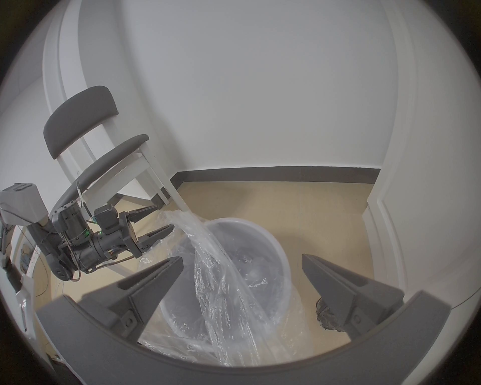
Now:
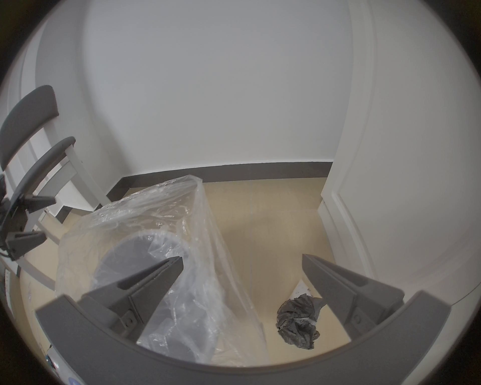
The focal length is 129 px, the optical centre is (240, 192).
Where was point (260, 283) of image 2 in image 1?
[304, 276]
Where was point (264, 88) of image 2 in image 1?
[317, 96]
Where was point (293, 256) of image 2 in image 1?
[336, 255]
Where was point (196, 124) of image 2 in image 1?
[253, 128]
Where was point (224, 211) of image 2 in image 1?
[275, 208]
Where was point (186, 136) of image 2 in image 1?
[243, 138]
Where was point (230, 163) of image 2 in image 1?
[282, 164]
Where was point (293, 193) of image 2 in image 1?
[340, 197]
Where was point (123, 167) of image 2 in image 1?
[180, 163]
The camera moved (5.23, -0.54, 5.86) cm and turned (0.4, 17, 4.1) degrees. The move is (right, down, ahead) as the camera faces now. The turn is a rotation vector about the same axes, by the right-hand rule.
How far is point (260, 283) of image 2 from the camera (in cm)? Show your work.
Same point in image 1: (304, 276)
Lens distortion: too large to triangulate
Estimated depth ≈ 30.4 cm
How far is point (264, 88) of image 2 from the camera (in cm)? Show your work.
Same point in image 1: (317, 96)
Lens distortion: too large to triangulate
Estimated depth ≈ 35.6 cm
